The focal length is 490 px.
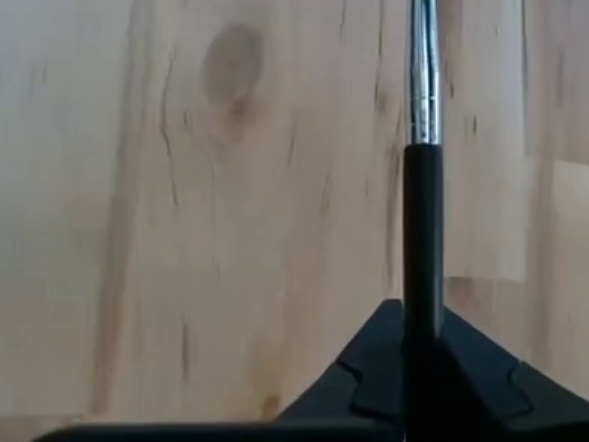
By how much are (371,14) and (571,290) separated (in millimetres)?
125

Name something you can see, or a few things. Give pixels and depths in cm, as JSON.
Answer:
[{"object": "dark handle", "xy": [424, 221], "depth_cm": 7.9}]

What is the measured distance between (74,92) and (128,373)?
7.7cm

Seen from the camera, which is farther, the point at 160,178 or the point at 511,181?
the point at 511,181

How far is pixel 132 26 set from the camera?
0.150 metres

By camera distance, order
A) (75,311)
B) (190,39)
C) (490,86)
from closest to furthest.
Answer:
(75,311) → (190,39) → (490,86)

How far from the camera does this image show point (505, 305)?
6.37 inches

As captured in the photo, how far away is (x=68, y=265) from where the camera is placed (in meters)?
0.135

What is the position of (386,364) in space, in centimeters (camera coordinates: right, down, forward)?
(1.4, 2.1, 7.1)

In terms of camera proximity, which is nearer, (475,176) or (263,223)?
(263,223)

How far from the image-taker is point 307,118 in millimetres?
158

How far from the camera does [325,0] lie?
0.167m

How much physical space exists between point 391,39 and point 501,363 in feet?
0.432

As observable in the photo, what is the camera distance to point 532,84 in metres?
0.182

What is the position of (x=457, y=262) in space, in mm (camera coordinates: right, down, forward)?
(56, 14, 160)

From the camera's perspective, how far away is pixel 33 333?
5.12 inches

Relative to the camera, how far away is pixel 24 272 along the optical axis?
13.2cm

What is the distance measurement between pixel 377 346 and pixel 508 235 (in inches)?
4.37
